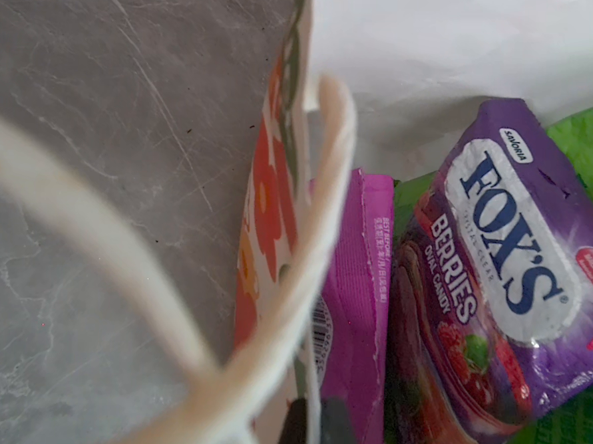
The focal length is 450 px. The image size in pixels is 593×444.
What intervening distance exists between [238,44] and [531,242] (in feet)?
0.867

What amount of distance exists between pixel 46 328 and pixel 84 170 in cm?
9.4

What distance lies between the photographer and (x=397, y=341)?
19.8 cm

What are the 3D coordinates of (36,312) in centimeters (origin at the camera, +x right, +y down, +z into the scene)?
(-15.8, 5.0, 29.0)

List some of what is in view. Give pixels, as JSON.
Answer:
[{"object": "magenta pack", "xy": [359, 294]}]

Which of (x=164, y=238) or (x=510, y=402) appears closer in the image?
(x=510, y=402)

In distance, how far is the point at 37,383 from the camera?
0.938 feet

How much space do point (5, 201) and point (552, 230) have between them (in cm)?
30.6

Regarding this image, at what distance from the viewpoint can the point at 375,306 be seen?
173mm

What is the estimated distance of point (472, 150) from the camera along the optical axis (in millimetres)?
172

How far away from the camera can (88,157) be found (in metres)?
0.307

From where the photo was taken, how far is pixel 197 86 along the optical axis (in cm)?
33.1

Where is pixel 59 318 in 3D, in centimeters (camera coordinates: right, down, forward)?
(-14.5, 5.4, 29.2)

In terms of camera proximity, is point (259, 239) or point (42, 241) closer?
point (259, 239)

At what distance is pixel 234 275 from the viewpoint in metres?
0.320

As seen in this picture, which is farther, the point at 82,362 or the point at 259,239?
the point at 82,362

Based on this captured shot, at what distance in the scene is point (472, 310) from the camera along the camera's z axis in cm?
16.9

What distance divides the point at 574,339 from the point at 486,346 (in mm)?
28
